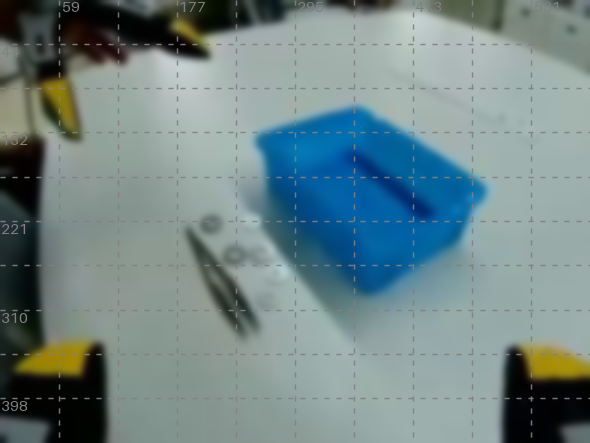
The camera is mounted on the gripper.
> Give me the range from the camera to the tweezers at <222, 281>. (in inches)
around 10.3 in
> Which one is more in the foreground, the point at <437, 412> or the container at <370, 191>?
the point at <437, 412>
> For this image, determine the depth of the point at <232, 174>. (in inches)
around 14.1 in
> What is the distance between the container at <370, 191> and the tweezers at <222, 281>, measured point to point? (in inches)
around 6.3 in
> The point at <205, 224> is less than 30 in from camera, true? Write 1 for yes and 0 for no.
1
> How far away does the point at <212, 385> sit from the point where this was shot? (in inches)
around 7.9 in
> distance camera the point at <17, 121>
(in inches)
around 88.6 in
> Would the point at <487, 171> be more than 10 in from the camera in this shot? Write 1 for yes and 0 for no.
1
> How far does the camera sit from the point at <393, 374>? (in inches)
around 8.0 in
